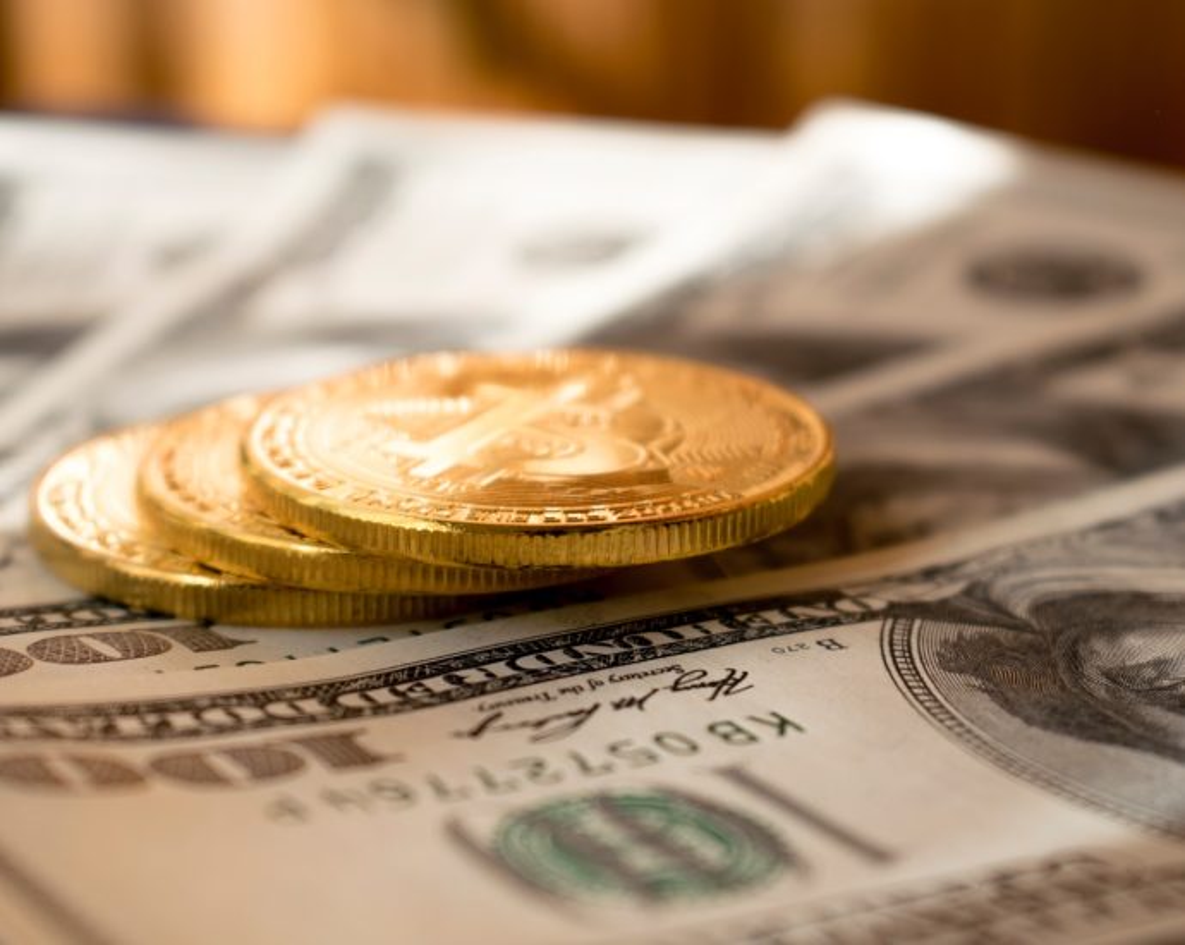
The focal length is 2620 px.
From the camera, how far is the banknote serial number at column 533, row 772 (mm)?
160 mm.
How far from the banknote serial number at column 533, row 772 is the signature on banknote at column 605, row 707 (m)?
0.011 m.
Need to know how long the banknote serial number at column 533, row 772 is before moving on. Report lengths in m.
0.033 m.
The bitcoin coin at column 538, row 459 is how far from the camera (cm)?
18.4 cm.
